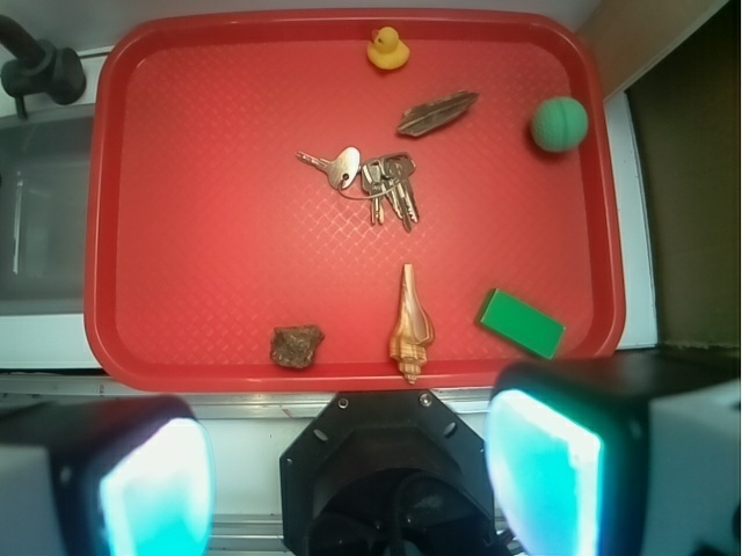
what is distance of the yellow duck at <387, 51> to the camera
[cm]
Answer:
Around 29.9 centimeters
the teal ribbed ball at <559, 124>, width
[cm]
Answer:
Around 4.4 centimeters
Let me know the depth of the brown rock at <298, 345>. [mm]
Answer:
Around 263 millimeters
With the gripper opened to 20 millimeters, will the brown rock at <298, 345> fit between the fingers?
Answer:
No
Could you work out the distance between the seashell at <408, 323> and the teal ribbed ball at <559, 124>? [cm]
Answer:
Around 19.3 centimeters
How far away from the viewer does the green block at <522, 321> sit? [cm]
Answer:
Around 28.1 centimeters
